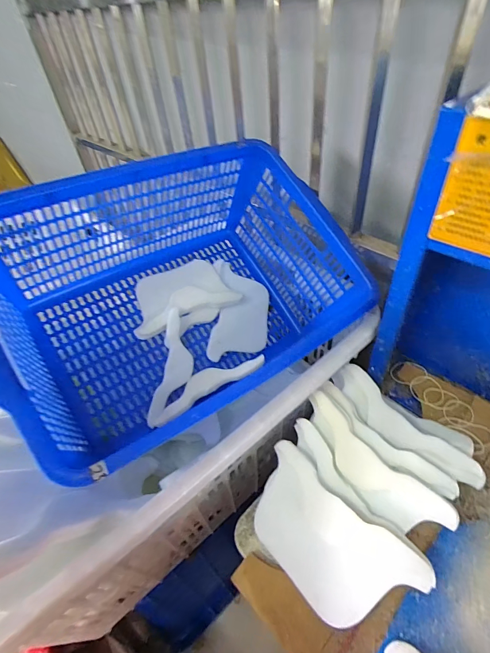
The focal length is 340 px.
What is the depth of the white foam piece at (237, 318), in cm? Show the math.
Edge pixels: (223, 260), (214, 362)
Actual size ≈ 23.2 cm
Size in the image = √((223 − 214)² + (362 − 260)²) = 102 px
Depth = focal length × actual size / size in the image = 340 × 23.2 / 102 = 77.3 cm
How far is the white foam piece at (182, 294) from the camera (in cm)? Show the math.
Edge pixels: (134, 333), (241, 295)
Actual size ≈ 24.6 cm
Size in the image = √((241 − 134)² + (333 − 295)²) = 114 px
Depth = focal length × actual size / size in the image = 340 × 24.6 / 114 = 73.4 cm
